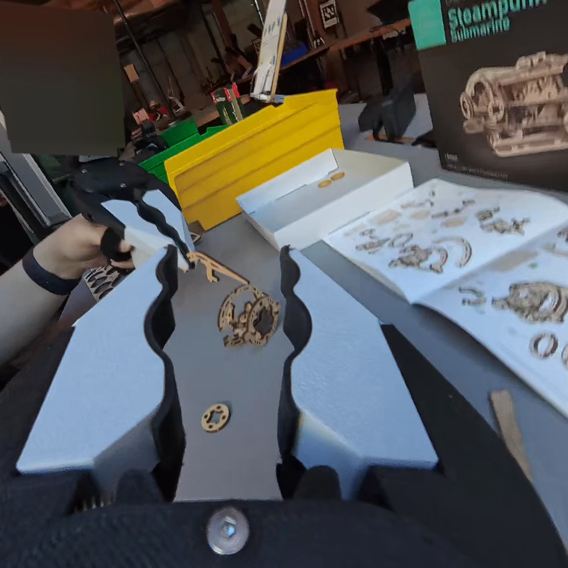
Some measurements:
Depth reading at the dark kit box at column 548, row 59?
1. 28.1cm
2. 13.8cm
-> 1
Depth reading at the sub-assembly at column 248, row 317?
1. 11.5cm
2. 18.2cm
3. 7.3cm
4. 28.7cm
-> 4
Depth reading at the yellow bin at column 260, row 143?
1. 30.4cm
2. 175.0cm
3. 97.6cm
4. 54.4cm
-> 4
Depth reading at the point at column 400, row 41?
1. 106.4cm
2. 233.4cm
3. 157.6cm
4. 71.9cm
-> 2
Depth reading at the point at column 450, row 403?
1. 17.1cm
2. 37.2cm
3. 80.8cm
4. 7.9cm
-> 4
